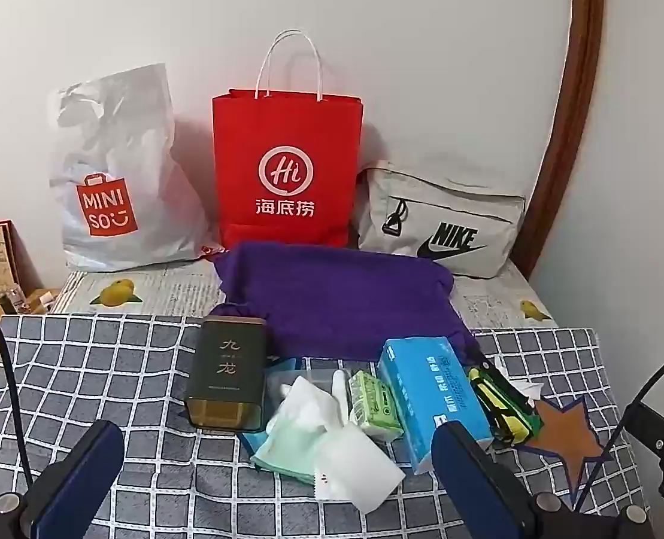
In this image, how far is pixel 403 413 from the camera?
37.6 cm

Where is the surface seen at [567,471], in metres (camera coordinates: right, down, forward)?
(0.320, 0.242, 0.353)

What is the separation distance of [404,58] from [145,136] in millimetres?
479

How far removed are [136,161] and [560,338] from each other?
716mm

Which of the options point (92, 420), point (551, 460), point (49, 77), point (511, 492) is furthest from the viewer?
point (49, 77)

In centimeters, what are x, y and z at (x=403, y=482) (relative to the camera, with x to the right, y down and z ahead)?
(8.2, 21.7, 33.4)

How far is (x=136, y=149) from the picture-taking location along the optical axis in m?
0.44

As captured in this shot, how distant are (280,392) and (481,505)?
353 millimetres

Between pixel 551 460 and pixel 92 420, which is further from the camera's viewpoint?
pixel 551 460

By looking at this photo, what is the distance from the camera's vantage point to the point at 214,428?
0.35 metres

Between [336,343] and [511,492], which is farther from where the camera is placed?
[336,343]

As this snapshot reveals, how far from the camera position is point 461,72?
635 mm

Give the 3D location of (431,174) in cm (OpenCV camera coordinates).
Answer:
(18.1, -17.3, 63.3)

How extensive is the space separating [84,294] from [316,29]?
60.3 cm

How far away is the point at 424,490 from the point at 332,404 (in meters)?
0.14

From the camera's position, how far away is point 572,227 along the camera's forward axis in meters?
0.73

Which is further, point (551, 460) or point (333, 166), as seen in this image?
point (333, 166)

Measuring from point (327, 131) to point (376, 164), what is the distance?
123 millimetres

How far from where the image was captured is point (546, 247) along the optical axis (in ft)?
2.71

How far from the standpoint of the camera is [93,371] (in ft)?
1.24

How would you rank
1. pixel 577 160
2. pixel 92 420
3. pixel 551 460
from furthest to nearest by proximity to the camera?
pixel 577 160, pixel 551 460, pixel 92 420

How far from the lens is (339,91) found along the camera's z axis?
632 millimetres

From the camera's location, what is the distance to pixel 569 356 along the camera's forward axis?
1.712 ft
